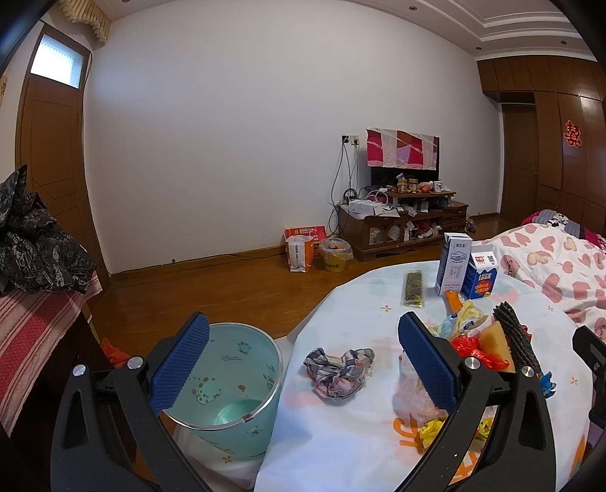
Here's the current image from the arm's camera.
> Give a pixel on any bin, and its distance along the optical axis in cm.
column 227, row 379, 43.7cm
